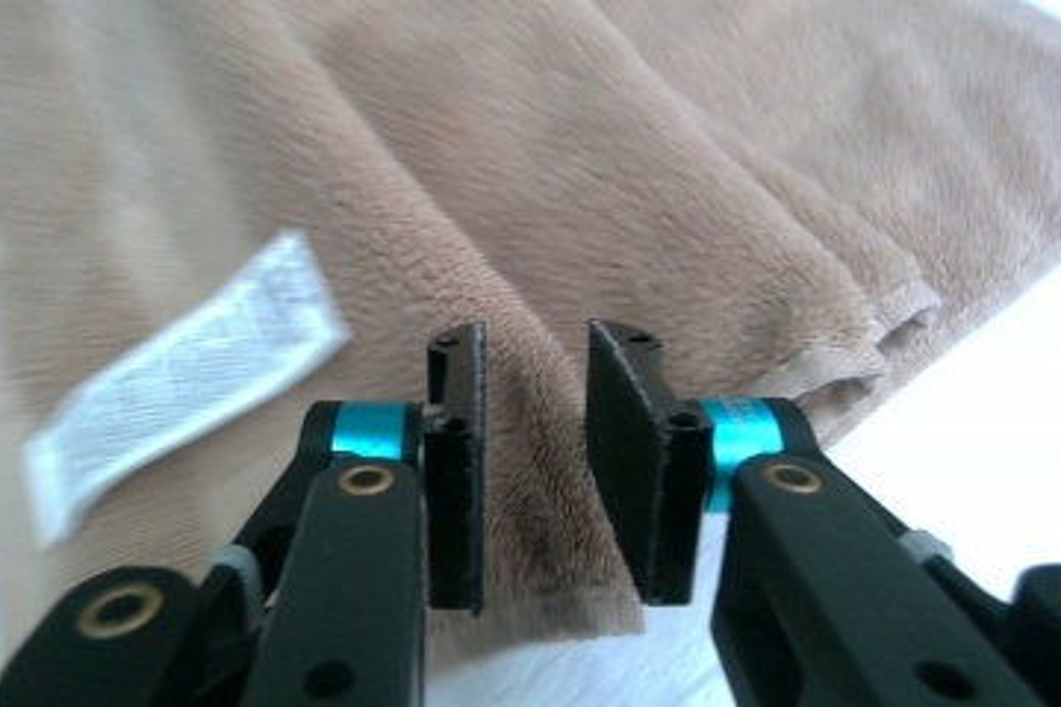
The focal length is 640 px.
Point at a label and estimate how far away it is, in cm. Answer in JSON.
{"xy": [187, 384], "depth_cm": 16.2}
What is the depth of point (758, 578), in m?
0.062
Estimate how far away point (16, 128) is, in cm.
21.2
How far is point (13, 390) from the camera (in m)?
0.167
